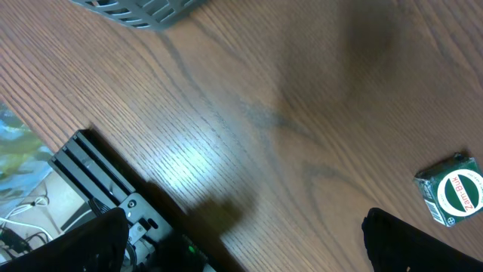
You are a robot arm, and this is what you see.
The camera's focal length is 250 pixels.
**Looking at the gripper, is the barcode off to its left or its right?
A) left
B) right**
B

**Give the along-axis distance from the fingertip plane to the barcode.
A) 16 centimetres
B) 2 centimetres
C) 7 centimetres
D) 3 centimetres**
A

